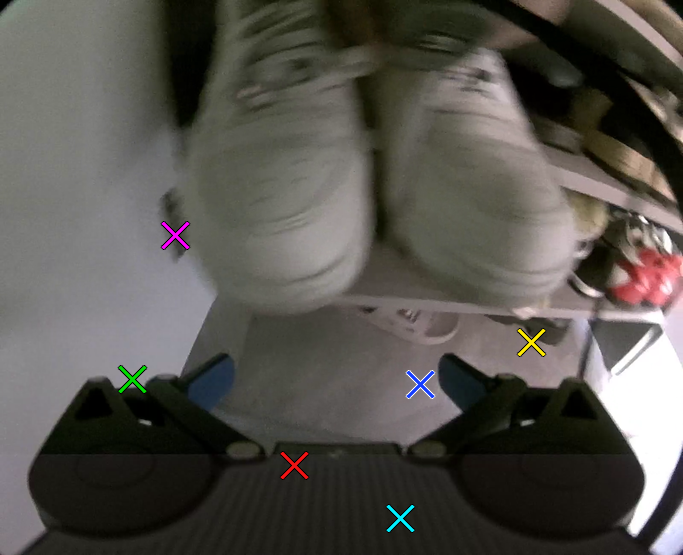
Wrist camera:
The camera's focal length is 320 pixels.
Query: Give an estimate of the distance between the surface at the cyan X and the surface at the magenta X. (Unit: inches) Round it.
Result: roughly 13 inches
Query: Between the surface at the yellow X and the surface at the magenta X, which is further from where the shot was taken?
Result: the surface at the yellow X
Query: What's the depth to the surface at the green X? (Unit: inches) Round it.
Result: roughly 10 inches
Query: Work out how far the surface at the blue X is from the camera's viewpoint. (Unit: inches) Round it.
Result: roughly 18 inches
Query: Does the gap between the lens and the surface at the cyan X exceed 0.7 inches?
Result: yes
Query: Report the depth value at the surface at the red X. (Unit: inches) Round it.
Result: roughly 2 inches
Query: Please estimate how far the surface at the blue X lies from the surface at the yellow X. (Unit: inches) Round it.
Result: roughly 10 inches
